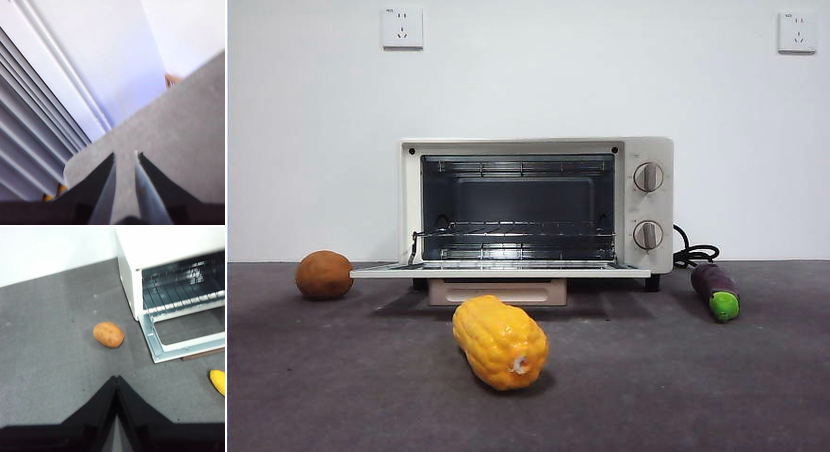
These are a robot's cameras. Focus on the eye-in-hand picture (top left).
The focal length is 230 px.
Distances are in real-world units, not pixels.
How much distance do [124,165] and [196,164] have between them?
210mm

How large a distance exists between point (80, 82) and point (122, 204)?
904 millimetres

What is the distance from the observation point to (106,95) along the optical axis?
1.47 metres

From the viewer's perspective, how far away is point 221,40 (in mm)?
873

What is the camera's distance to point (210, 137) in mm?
603

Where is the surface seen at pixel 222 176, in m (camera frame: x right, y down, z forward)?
(0.256, 0.149, 0.518)

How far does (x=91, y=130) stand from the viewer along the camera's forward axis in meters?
1.58

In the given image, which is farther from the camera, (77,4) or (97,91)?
(97,91)

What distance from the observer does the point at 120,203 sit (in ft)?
1.94

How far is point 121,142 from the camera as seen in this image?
29.39 inches

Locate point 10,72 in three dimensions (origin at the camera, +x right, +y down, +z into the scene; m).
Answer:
(-0.520, -0.208, 1.219)

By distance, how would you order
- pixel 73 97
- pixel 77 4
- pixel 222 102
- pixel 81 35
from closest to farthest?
1. pixel 222 102
2. pixel 77 4
3. pixel 81 35
4. pixel 73 97

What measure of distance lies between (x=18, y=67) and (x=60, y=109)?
0.33m

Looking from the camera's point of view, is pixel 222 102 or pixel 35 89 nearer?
pixel 222 102

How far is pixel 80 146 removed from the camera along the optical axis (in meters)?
1.60

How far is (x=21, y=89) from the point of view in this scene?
128.9 centimetres

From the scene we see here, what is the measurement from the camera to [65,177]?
75.2cm

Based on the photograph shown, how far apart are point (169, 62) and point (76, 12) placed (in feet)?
1.98

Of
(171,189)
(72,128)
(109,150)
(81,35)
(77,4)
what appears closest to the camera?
(171,189)

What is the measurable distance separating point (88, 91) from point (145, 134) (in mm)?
763

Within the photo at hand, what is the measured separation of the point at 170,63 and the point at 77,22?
0.59 meters

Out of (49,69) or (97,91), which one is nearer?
(49,69)

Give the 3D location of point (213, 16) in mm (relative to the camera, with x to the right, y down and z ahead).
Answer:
(379, -359, 836)
